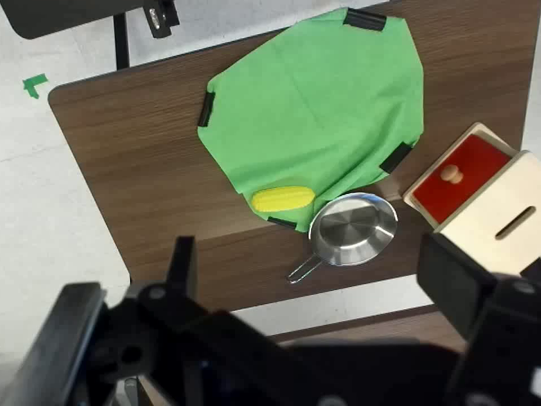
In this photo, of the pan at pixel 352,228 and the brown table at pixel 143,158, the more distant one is the pan.
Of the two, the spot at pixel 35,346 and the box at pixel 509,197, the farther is the box at pixel 509,197.
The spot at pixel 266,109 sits 22.4 inches from the camera.
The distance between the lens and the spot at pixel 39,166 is 51.2 inches.
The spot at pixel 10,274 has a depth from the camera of 60.0 inches.
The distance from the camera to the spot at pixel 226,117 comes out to 22.3 inches.
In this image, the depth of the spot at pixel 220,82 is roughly 21.3 inches.
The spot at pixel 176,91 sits 21.4 inches from the camera.
